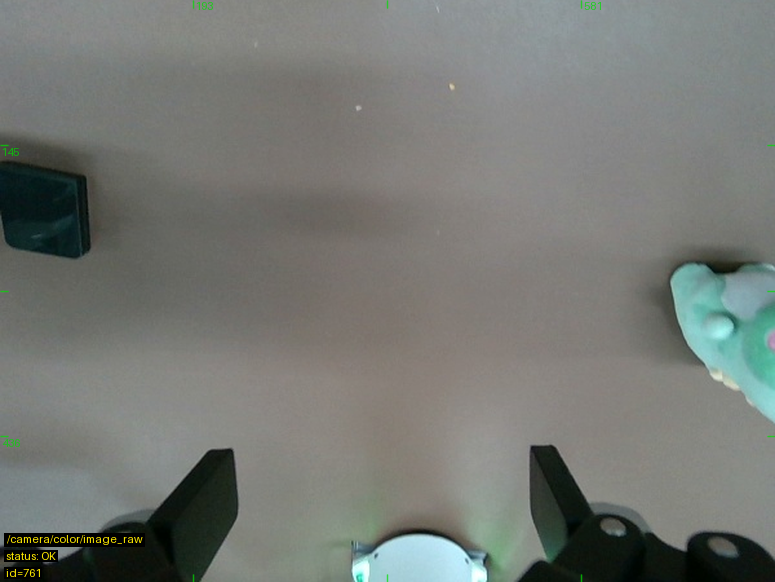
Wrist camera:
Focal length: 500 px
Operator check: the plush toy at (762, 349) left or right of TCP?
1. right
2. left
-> 1
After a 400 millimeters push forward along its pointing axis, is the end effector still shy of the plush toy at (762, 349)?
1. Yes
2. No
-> 2
